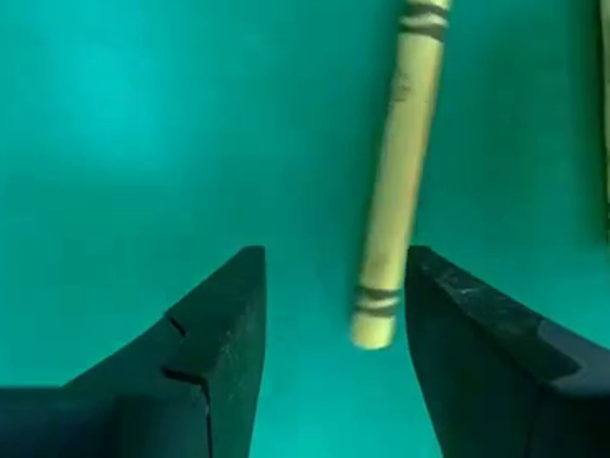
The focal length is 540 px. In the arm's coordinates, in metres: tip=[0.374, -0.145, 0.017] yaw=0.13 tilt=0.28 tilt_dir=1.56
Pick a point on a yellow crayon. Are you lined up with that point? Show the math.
Yellow crayon: at (400, 203)
Going straight down, the gripper lands at: (337, 261)
Offset right in the image ≈ 0.012 m
Offset up in the image ≈ 0.014 m
Image right, in the arm's axes = (cos(yaw), sin(yaw)) = (cos(0.13), sin(0.13)) = (0.992, 0.130)
Image up, in the arm's axes = (-sin(yaw), cos(yaw)) = (-0.130, 0.992)
Move = offset right * image right + offset up * image up = 0.012 * (0.992, 0.130) + 0.014 * (-0.130, 0.992) = (0.010, 0.015) m
New position = tip + move = (0.374, -0.145) + (0.010, 0.015) = (0.384, -0.130) m
Length of the move = sqrt(0.010^2 + 0.015^2) = 0.018 m
Lined up (within 0.02 m)? 0.018 < 0.02, so yes
